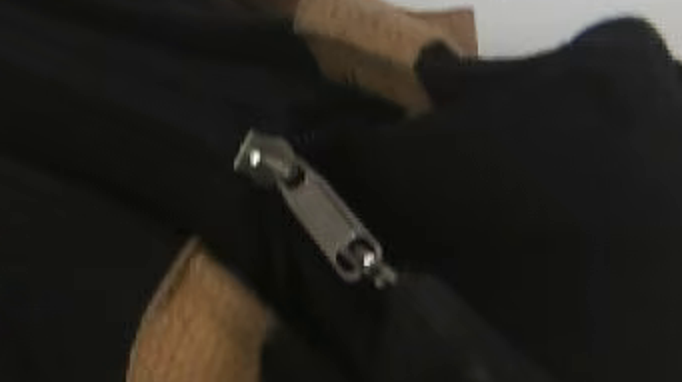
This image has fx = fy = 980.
Ignoring sideways offset, the silver zipper is ahead of the fingertips along the gripper's axis by 0.07m.
For alignment with the silver zipper, the direction of travel is right.
